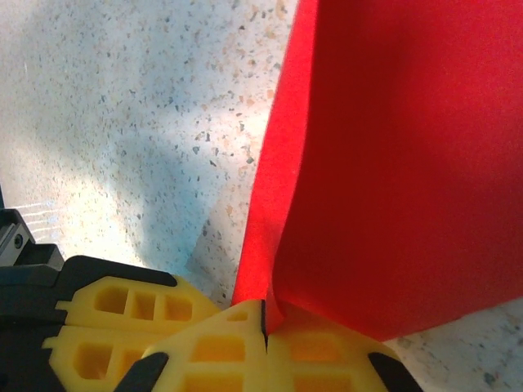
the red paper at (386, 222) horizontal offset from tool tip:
2.8 cm to the right
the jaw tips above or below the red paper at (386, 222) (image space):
below
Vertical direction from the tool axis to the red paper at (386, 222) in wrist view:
up
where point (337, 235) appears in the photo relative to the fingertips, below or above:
above
